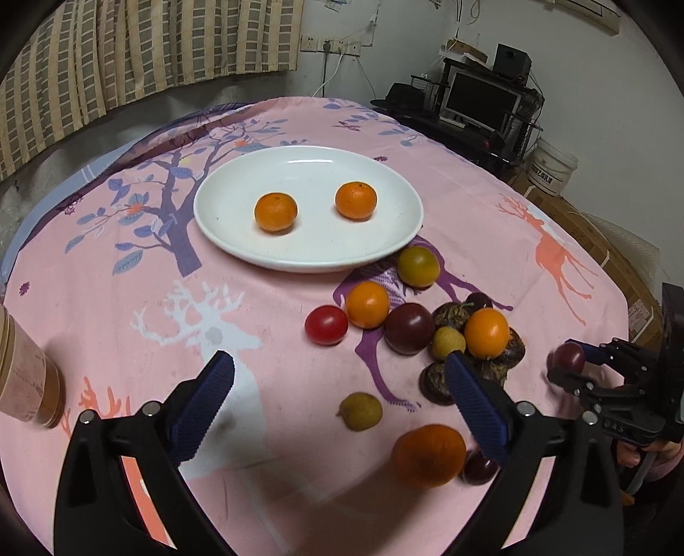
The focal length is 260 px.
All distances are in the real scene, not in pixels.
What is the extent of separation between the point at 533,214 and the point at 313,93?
3.619 ft

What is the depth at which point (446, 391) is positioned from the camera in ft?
0.52

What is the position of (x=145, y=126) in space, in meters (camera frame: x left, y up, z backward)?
(0.743, 0.595, -0.674)

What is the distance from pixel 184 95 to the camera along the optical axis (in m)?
0.69

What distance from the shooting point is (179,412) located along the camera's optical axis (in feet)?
0.21

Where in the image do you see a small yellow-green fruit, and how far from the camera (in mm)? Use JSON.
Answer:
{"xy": [361, 411], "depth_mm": 144}

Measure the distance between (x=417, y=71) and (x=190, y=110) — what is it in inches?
49.62

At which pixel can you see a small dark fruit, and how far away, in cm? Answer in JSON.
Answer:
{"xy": [478, 467], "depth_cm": 11.8}

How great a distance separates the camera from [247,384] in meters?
0.17

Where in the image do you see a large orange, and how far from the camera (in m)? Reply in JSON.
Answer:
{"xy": [429, 456], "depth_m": 0.117}

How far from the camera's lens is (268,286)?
21.8 cm

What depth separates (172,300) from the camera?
0.20m

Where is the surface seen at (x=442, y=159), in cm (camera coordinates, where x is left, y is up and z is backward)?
(-20.6, 24.2, -45.3)

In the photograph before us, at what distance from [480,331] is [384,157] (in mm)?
362

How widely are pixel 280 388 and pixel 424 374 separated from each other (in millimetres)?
102

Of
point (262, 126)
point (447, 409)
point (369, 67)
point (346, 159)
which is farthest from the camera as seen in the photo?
point (369, 67)

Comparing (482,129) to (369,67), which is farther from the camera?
(482,129)

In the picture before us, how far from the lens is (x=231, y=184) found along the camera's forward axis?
0.30m

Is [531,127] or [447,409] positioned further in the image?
[531,127]

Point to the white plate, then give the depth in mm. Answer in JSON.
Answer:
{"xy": [240, 240], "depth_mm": 245}

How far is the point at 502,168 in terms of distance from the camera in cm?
94.3
